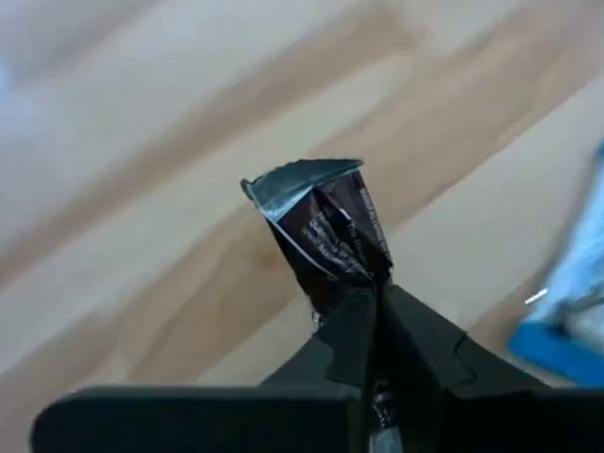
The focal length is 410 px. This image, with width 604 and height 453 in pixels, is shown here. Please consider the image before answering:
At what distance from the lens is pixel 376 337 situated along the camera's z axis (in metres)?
0.081

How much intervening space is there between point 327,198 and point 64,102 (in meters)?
0.129

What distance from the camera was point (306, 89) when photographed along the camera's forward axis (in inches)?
6.39

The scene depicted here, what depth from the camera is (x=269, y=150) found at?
16.0 centimetres

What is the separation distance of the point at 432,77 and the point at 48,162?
0.154 meters

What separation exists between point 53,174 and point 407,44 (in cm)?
14.8

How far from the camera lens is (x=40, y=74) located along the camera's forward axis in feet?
0.577

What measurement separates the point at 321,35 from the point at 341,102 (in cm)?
3.0

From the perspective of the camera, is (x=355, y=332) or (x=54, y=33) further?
(x=54, y=33)

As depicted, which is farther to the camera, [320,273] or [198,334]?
[198,334]

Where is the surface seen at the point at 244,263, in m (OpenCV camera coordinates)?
(-0.021, 0.014, 0.153)

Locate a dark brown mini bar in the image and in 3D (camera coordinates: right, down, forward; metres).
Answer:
(327, 233), at (0.007, 0.002, 0.104)

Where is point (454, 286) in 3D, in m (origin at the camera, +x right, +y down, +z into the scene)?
(0.055, 0.022, 0.143)

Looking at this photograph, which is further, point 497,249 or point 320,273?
point 497,249

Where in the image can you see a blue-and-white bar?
(595, 272)

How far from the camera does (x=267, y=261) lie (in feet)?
0.500

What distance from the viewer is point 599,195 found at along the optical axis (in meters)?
0.133

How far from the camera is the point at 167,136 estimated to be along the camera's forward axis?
0.542 feet

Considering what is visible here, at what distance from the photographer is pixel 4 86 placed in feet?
0.579
